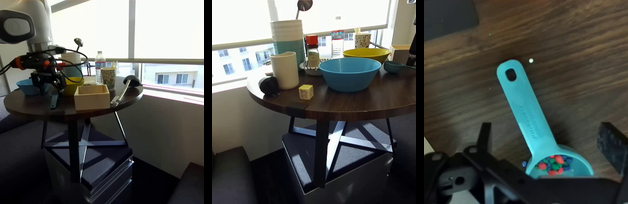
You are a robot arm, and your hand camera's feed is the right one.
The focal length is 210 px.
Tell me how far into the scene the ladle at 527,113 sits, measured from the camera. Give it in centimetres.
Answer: 16.8
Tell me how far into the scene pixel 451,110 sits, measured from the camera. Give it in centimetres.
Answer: 18.1
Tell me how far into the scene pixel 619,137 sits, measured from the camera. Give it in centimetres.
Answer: 14.0
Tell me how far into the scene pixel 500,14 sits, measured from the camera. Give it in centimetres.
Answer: 15.2
